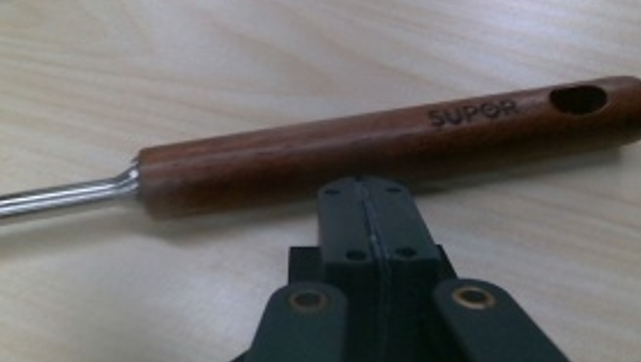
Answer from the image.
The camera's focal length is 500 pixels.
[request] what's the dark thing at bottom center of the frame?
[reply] It looks like the closed jaws of the gripper.
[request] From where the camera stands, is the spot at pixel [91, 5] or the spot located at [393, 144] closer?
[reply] spot located at [393, 144]
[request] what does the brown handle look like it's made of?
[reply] wood, by the look of it
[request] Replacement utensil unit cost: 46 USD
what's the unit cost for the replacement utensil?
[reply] 46 USD
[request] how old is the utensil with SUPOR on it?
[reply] can't tell from the photo
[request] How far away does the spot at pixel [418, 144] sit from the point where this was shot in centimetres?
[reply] 11.5
